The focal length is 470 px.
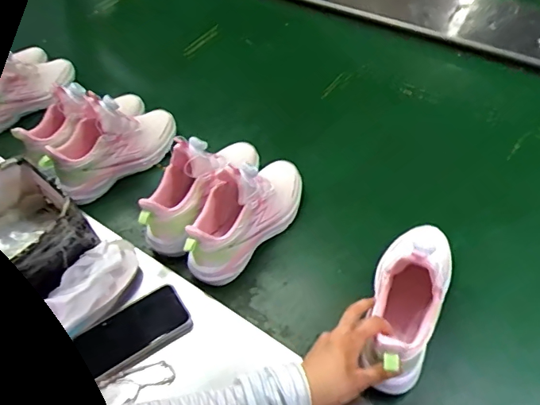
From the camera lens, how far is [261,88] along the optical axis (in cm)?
115.3

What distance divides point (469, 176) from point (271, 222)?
0.323 m

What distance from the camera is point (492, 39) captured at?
106.0 centimetres

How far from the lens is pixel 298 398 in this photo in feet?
1.613

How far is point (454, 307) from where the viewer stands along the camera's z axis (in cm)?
64.8

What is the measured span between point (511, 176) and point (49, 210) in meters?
0.757

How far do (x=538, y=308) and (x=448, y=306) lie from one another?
121 millimetres

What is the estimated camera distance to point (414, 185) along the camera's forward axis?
0.711 metres

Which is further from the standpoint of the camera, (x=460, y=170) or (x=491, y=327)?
(x=460, y=170)

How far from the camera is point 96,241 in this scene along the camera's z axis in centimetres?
68.2

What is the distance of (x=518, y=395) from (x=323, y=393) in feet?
0.856

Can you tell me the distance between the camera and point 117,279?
25.65 inches

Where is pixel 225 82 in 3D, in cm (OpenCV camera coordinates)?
(-10.9, -29.6, 114.9)

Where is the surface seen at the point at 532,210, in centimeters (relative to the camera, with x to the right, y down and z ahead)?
(41.8, 1.3, 74.2)

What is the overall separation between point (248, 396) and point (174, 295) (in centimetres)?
20.2

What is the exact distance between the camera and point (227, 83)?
1149 mm

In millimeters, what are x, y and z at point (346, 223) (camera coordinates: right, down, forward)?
(120, 33, 728)

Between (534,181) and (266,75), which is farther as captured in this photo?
(266,75)

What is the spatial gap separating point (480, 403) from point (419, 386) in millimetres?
75

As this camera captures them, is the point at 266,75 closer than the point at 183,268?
No

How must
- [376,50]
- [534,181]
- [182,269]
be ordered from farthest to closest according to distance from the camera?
1. [376,50]
2. [534,181]
3. [182,269]

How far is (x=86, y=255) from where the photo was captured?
0.656 meters

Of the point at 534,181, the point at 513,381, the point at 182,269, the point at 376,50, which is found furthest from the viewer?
the point at 376,50
